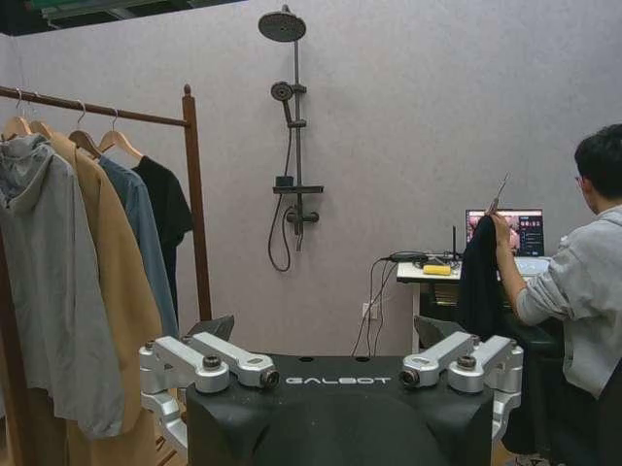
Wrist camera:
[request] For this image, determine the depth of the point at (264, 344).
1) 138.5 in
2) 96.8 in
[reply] 2
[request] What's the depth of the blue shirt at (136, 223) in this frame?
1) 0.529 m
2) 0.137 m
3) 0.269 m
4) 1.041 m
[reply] 4
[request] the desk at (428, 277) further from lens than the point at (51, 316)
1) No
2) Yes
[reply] 2
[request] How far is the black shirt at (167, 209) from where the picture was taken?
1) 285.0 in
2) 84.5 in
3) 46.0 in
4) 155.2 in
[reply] 3
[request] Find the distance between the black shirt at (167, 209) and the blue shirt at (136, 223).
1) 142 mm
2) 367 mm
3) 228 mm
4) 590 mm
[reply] 1
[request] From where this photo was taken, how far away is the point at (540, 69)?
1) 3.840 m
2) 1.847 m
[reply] 2
